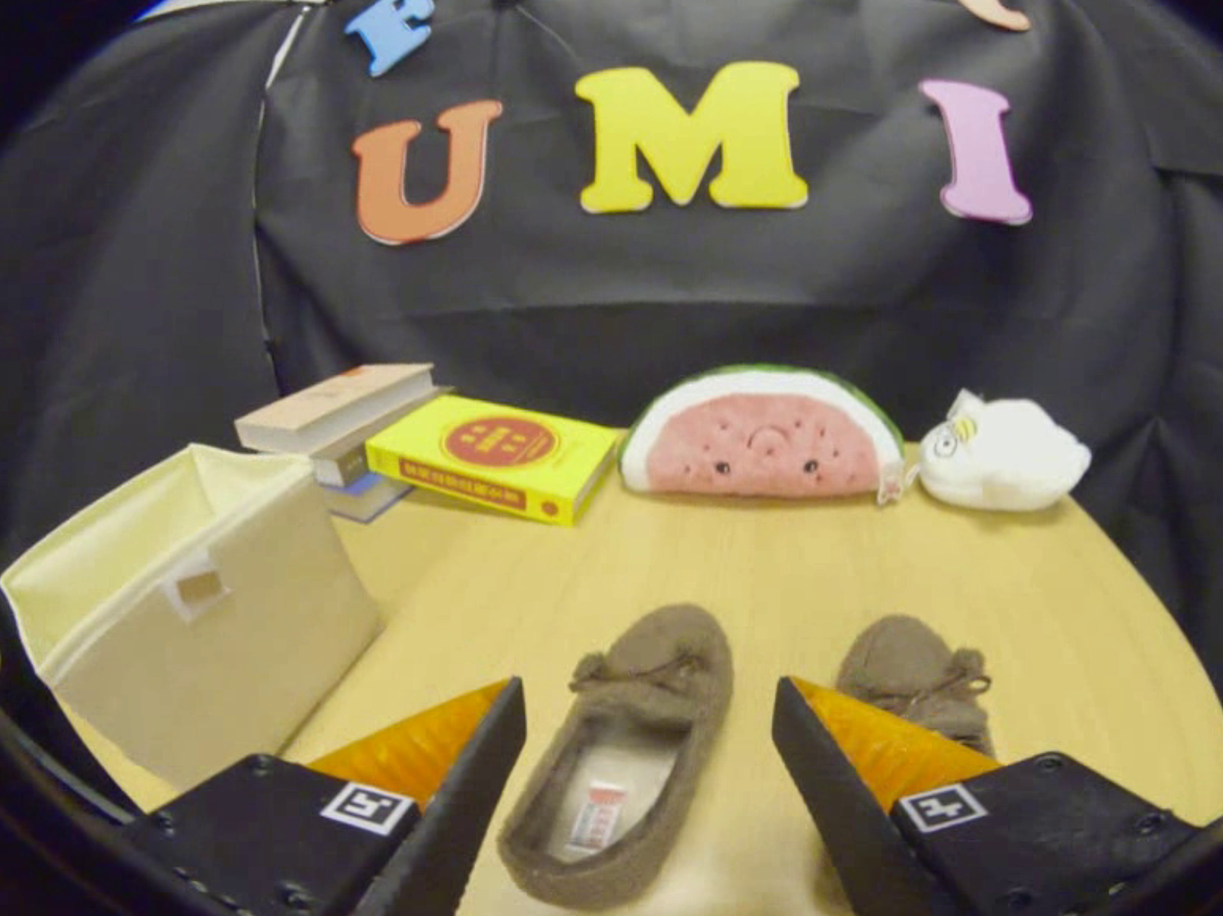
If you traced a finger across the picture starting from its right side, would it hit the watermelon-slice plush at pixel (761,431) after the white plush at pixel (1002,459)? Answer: yes
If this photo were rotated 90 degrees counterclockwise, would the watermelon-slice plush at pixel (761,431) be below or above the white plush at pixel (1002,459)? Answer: below
